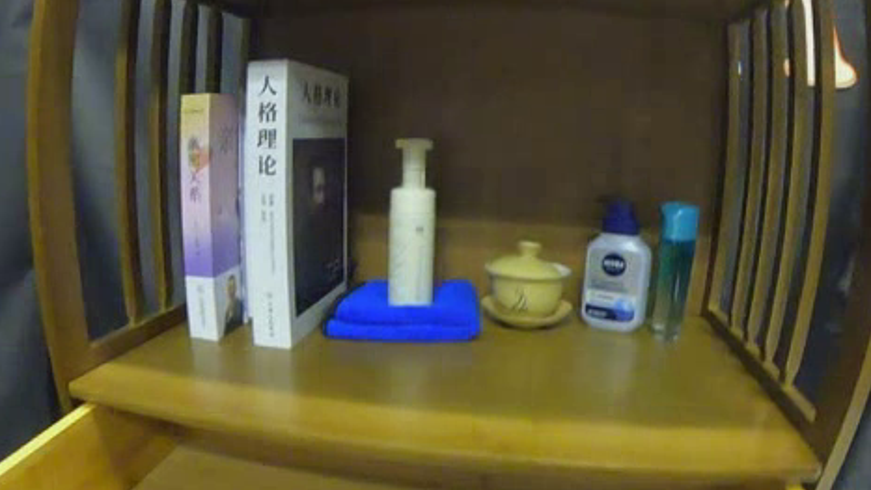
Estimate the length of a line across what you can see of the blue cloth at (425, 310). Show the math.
Physical span ≈ 12.3 cm
Edge pixels: (336, 310), (478, 310)
Span in pixels = 478 - 336 = 142 px
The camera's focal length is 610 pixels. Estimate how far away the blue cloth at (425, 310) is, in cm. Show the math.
Depth = focal length * physical span / span in pixels = 610 * 12.3 / 142 = 52.8 cm
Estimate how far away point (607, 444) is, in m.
0.340
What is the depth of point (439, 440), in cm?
34.9
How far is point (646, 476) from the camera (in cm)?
31.4
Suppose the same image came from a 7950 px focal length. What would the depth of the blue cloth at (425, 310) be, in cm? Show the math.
Depth = focal length * physical span / span in pixels = 7950 * 12.3 / 142 = 688.6 cm
